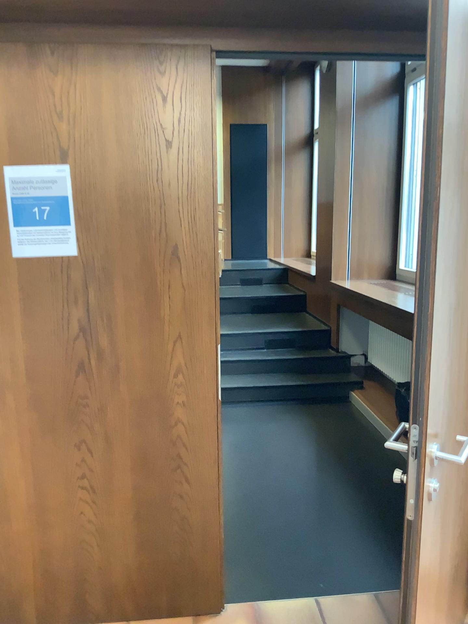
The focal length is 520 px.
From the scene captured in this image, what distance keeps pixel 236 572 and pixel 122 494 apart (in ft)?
2.35

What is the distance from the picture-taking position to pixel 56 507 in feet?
6.31

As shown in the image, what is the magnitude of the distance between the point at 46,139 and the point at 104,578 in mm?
1624

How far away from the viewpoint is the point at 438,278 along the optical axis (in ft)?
3.62

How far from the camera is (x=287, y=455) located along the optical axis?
3439 mm

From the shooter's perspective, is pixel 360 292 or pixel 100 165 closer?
pixel 100 165

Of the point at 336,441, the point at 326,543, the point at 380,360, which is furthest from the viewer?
the point at 380,360

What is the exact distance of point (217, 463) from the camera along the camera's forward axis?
1962 mm

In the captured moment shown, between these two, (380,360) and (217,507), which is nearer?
(217,507)

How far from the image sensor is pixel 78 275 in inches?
70.8

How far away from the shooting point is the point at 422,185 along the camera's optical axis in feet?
3.55

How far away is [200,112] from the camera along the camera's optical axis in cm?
174

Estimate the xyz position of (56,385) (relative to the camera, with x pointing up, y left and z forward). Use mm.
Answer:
(-284, 629, 1847)

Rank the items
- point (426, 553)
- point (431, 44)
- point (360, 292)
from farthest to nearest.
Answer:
point (360, 292) > point (426, 553) > point (431, 44)

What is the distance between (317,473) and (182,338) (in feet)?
5.76

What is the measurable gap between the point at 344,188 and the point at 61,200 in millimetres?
3692

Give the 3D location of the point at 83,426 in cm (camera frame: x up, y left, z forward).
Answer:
(-44, 54, 188)

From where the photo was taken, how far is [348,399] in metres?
4.34

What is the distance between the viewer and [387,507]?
2816mm

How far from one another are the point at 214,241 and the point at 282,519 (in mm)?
1621

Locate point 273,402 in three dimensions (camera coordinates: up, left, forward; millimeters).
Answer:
(-813, -335, 4355)

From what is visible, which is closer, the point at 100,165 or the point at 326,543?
the point at 100,165

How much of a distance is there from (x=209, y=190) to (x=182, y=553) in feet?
4.52
